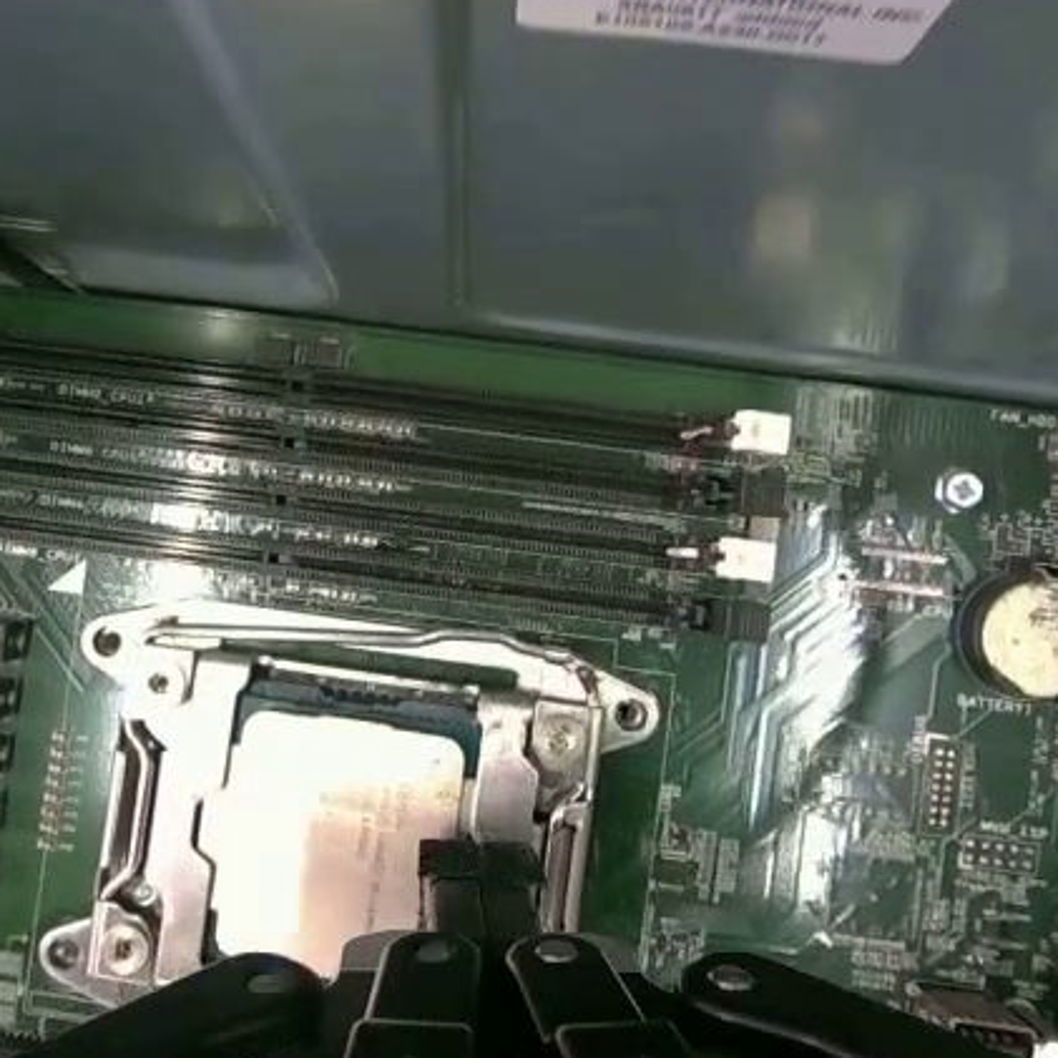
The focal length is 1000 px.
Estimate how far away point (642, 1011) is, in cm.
10.1
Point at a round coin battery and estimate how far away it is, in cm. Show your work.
Location: (1029, 634)
Edges: (1024, 696), (1035, 576)
Size in pixels = √((1035 − 1024)² + (696 − 576)²) = 121 px
Actual size ≈ 2.1 cm
Depth = focal length × actual size / size in pixels = 1000 × 2.1 / 121 = 17.4 cm
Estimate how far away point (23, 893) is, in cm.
18.0
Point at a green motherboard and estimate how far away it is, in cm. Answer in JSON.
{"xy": [823, 717], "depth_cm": 17.6}
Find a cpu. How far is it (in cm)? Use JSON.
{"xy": [332, 830], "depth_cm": 17.1}
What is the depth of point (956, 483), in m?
0.176
